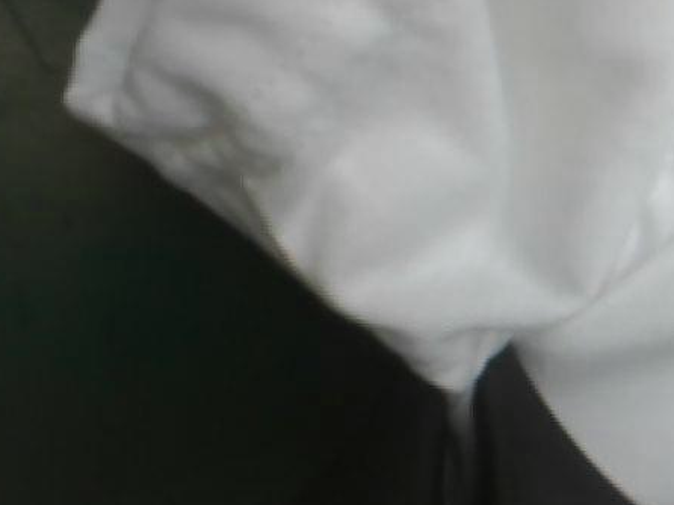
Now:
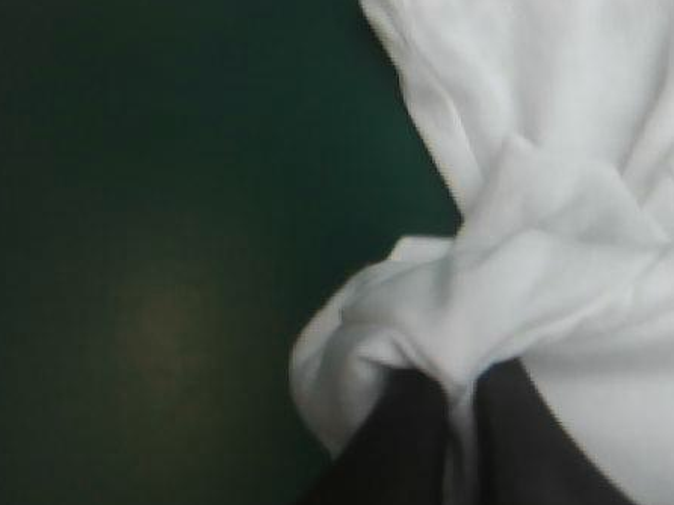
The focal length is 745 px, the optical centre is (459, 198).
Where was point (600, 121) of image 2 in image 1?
out of view
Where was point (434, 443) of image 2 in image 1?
on the gripper
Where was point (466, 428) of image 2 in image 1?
on the gripper
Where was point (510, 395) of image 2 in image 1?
on the gripper
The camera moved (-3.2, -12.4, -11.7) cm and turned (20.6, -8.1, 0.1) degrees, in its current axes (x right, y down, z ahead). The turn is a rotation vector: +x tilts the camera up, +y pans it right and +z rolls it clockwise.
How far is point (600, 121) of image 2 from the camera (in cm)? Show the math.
Match in image 1: out of view, so can't triangulate
Estimated depth ~ 20.0 cm
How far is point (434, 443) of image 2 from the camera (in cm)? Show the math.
Match in image 1: it moves with the camera, so can't triangulate
Estimated depth ~ 8.7 cm
